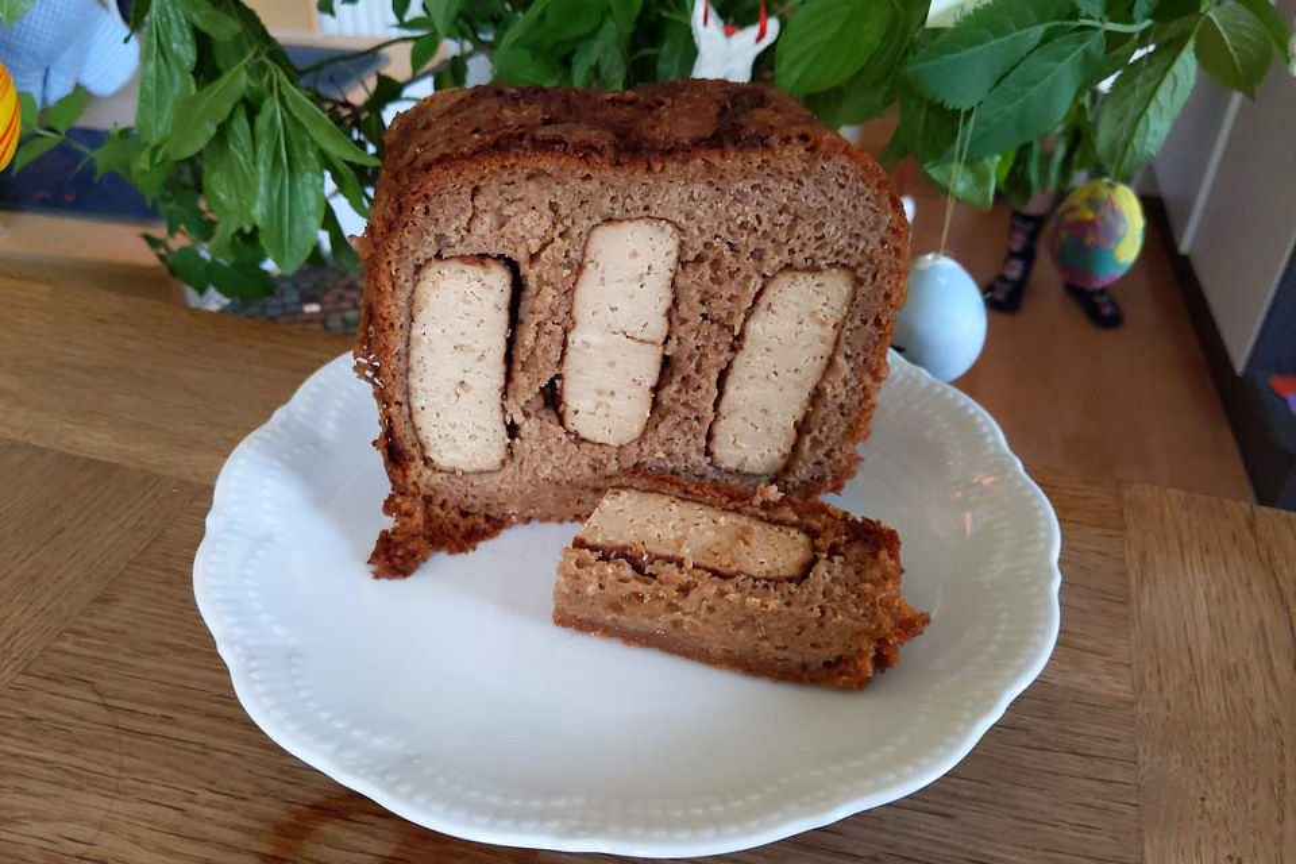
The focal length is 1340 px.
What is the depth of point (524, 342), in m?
0.419
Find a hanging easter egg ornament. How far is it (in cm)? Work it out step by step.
Location: (941, 317)
Edges: (938, 253), (942, 380)
Apparent size = √((942 - 938)² + (380 - 253)²) = 127 px
Physical size ≈ 4.9 cm
Depth = focal length · physical size / apparent size = 1340 · 4.9 / 127 = 51.7 cm
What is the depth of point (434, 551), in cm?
42.1
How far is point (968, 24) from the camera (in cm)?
35.9
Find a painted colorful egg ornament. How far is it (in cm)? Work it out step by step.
Location: (1096, 234)
Edges: (1076, 284), (1117, 182)
Apparent size = √((1117 - 1076)² + (284 - 182)²) = 110 px
Physical size ≈ 6.0 cm
Depth = focal length · physical size / apparent size = 1340 · 6.0 / 110 = 73.1 cm
